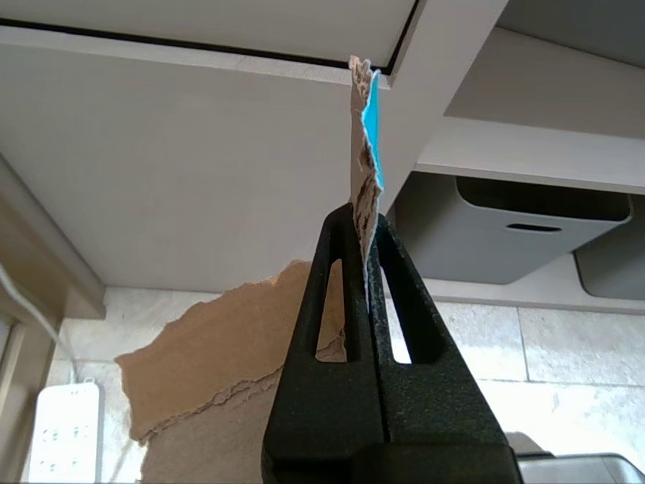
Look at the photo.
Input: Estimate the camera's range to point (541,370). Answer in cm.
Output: roughly 89.8 cm
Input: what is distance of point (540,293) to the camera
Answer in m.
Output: roughly 0.925 m
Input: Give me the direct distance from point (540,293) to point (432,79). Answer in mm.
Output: roughly 694 mm
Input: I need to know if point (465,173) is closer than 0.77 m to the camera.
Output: yes
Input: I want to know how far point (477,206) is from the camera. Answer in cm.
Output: roughly 62.3 cm
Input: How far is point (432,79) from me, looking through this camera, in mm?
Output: roughly 366 mm
